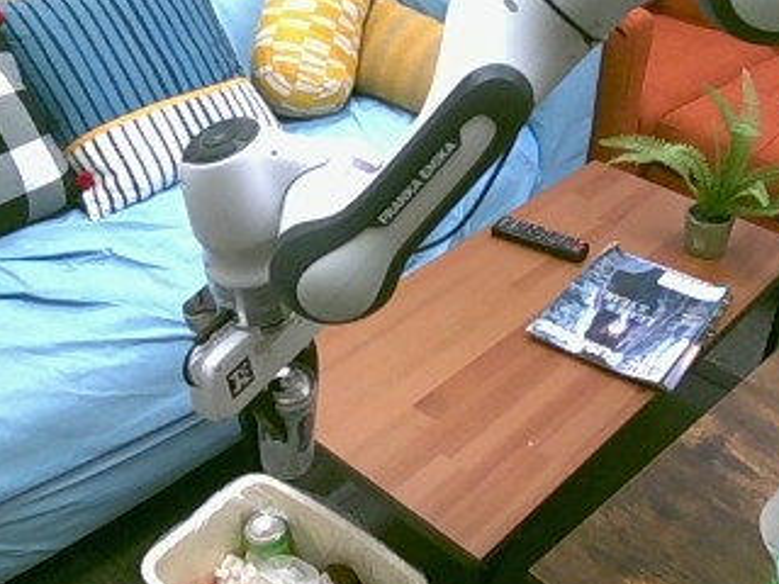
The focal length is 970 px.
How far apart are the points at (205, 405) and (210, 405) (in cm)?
0.7
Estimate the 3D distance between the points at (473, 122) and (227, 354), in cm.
32.3
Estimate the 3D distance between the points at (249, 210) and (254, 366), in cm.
17.2
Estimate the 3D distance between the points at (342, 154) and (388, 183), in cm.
11.8
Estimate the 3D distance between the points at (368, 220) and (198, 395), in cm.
26.7
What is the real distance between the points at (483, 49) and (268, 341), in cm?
36.6
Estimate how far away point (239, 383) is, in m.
0.893
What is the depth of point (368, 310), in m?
0.769
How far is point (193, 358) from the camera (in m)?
0.850
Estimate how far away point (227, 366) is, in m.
0.870
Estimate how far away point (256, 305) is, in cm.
86.2
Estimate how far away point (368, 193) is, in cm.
72.8
